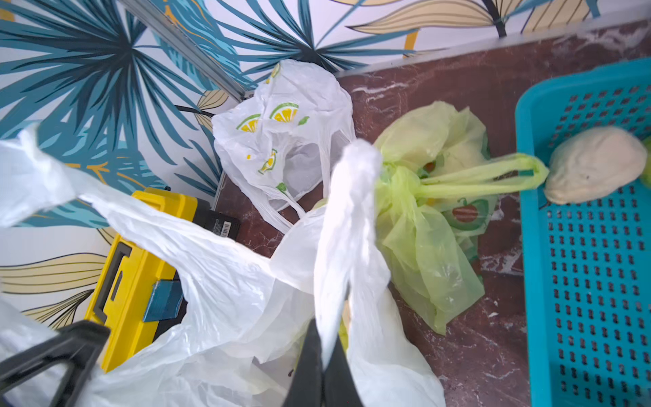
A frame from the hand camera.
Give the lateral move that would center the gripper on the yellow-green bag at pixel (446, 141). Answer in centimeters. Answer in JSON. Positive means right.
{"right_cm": 16.4}

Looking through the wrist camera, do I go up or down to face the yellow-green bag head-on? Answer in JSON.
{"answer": "up"}

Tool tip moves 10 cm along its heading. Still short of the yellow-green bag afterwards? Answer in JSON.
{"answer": true}

